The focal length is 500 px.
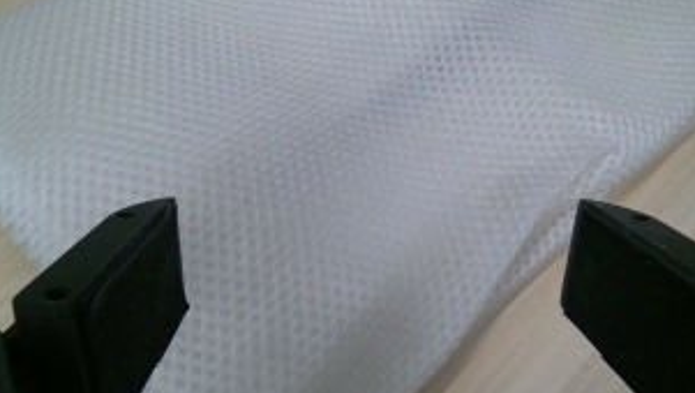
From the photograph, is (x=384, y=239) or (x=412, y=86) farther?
(x=412, y=86)

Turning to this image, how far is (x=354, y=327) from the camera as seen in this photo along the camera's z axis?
16.2 centimetres

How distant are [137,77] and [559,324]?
7.10 inches

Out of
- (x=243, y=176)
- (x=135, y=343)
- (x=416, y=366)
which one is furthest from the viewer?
(x=243, y=176)

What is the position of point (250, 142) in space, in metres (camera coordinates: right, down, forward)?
(-0.036, -0.020, 0.188)

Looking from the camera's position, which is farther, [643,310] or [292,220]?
[292,220]

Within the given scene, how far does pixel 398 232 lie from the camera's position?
175 mm

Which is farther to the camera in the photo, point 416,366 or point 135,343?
point 416,366

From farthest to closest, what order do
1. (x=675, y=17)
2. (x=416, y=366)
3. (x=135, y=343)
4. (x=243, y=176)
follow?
(x=675, y=17) → (x=243, y=176) → (x=416, y=366) → (x=135, y=343)

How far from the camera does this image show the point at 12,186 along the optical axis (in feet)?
0.570

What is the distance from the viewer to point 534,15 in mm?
213

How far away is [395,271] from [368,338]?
0.024m

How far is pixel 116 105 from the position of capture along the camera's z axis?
0.189 metres

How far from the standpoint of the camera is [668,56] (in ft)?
0.680

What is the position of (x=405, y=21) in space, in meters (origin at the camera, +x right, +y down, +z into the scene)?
(0.024, -0.071, 0.211)

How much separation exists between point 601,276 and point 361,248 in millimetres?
91

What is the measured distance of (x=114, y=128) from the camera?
0.608 feet

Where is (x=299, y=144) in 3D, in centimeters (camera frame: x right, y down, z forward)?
(-1.8, -1.9, 18.8)

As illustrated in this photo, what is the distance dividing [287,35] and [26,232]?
121 mm

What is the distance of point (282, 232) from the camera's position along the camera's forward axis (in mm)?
174

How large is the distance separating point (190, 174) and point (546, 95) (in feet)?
0.454

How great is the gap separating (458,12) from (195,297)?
154 mm

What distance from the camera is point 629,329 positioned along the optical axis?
0.085 metres
